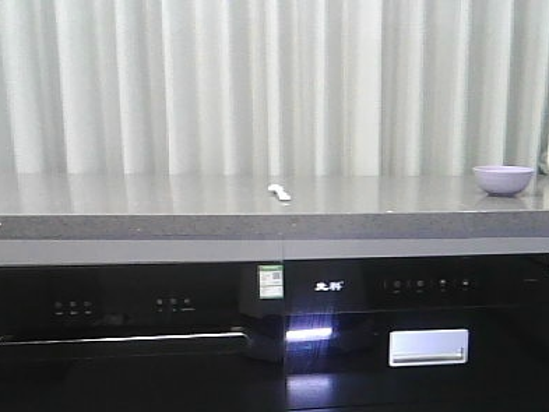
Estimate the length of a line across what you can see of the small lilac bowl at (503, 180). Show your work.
Real span ≈ 11.1 cm
Opposite edges: (477, 180), (530, 180)
Span in pixels = 530 − 477 = 53 px
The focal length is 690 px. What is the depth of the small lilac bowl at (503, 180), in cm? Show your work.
Depth = focal length × real span / span in pixels = 690 × 11.1 / 53 = 144.5 cm
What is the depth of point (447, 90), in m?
1.865
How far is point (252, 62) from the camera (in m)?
1.785
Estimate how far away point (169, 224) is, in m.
1.223
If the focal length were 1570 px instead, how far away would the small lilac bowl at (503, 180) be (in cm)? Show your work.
Depth = focal length × real span / span in pixels = 1570 × 11.1 / 53 = 328.8 cm
